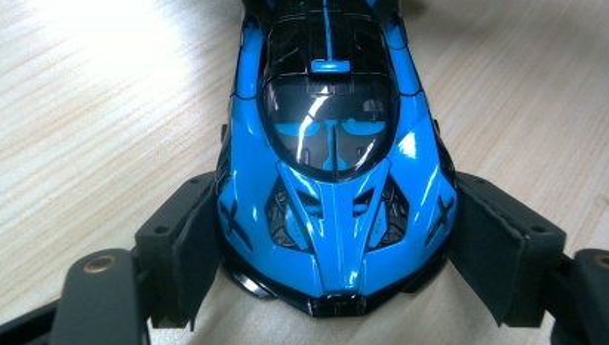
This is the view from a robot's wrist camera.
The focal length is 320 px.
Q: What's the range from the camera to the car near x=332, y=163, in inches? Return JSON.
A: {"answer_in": 3.2}
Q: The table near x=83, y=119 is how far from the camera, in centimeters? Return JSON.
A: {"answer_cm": 13.0}
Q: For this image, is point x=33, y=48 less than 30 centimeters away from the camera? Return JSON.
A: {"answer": true}
